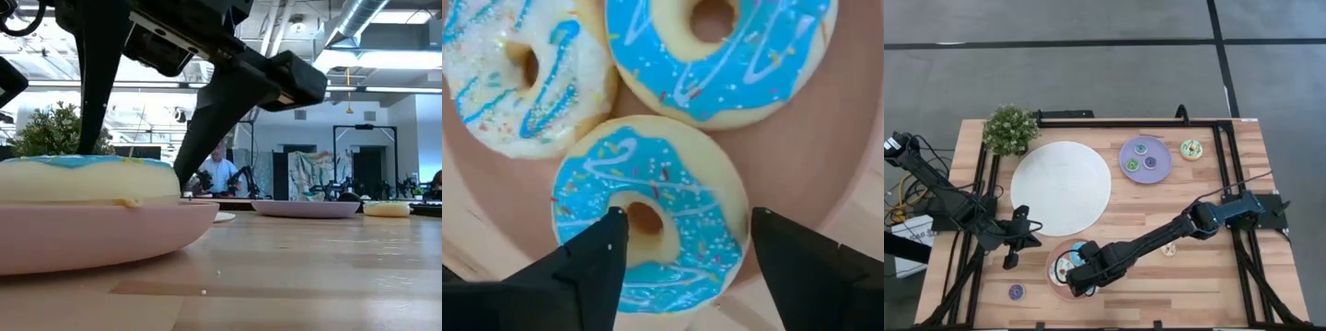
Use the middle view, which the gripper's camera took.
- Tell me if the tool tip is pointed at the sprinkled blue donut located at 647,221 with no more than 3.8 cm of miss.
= Yes.
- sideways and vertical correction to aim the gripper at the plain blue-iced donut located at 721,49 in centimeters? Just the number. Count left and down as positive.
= (-1.0, -5.8)
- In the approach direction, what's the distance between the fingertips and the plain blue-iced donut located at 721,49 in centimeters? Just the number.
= 1.3
